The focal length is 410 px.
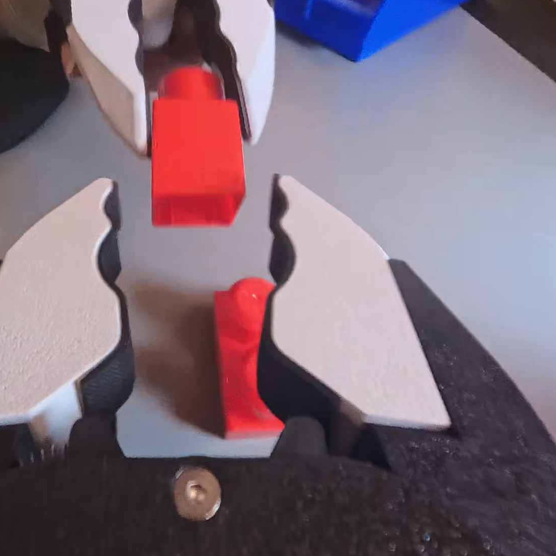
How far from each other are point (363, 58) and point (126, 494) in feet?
1.37

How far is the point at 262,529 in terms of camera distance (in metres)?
0.05

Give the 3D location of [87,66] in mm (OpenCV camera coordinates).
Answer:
(-68, -77, 126)

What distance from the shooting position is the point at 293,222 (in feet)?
0.35

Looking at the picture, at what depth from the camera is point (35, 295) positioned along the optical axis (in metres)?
0.08

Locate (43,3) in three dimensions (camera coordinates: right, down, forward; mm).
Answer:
(-158, -187, 224)

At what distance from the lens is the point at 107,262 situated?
0.304ft

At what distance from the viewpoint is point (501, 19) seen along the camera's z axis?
0.47 metres

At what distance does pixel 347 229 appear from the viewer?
10.7 cm

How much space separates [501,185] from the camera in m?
0.32

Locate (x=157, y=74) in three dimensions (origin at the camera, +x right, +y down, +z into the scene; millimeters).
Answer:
(-66, -114, 202)

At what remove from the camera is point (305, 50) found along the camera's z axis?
372mm

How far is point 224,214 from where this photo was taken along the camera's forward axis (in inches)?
5.69
